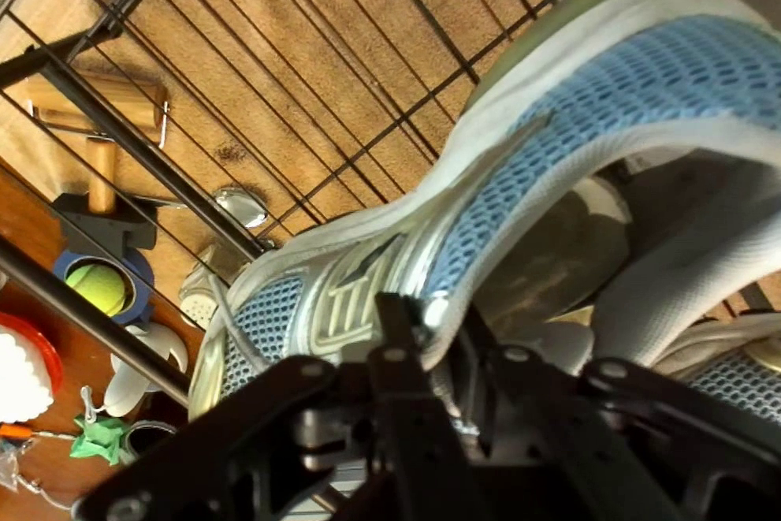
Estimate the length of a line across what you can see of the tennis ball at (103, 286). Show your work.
Real span ≈ 6.1 cm
Endpoints: (79, 267), (124, 303)
Span in pixels = sqrt((124 - 79)^2 + (303 - 267)^2) = 58 px
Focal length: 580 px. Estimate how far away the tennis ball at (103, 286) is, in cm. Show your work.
Depth = focal length * real span / span in pixels = 580 * 6.1 / 58 = 61.0 cm
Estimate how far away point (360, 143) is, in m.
0.557
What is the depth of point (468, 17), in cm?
49.6
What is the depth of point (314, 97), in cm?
53.8
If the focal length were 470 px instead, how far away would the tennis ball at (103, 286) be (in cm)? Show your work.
Depth = focal length * real span / span in pixels = 470 * 6.1 / 58 = 49.4 cm
